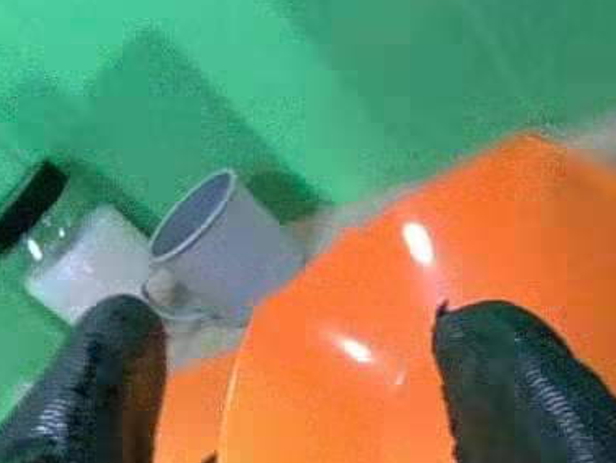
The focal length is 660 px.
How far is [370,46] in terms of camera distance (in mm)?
345

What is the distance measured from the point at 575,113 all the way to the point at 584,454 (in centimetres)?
28.7

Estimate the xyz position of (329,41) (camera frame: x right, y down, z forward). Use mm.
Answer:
(10, -98, 354)

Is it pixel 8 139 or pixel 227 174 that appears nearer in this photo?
pixel 227 174

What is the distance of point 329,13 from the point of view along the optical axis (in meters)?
0.341

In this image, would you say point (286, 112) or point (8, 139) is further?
point (8, 139)

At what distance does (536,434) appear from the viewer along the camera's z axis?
6.9 centimetres

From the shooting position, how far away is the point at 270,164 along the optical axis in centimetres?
45.4

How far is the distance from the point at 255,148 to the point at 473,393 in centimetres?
37.4

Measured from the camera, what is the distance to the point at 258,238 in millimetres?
441

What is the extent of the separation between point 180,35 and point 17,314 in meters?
0.348

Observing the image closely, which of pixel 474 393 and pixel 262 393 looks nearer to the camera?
pixel 474 393

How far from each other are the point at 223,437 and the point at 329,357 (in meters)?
0.065

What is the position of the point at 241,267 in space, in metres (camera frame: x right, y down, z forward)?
(-0.044, 0.024, 0.430)

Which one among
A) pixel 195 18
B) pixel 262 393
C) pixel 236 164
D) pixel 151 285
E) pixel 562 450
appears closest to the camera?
pixel 562 450

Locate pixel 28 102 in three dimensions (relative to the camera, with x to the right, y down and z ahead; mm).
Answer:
(-231, -107, 537)

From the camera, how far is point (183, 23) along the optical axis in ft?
1.287

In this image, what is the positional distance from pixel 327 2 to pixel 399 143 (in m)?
0.092

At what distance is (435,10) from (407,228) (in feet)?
0.326

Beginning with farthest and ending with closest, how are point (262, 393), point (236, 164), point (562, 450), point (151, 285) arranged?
point (151, 285), point (236, 164), point (262, 393), point (562, 450)

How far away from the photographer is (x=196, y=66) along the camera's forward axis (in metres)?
0.415

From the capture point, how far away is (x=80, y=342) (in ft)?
0.260

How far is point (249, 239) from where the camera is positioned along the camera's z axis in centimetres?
43.6
